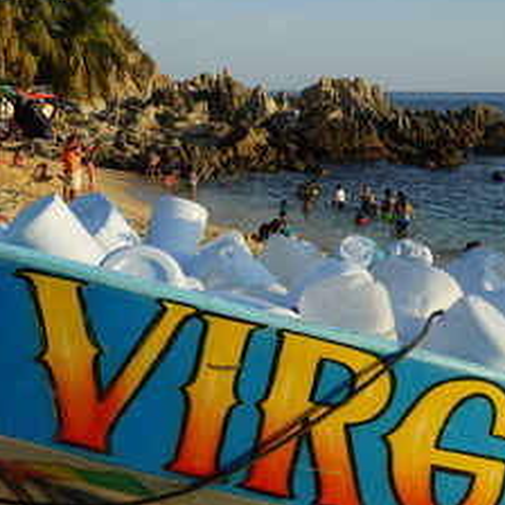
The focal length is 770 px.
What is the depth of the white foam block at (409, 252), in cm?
507.4
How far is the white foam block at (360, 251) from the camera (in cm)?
493.4
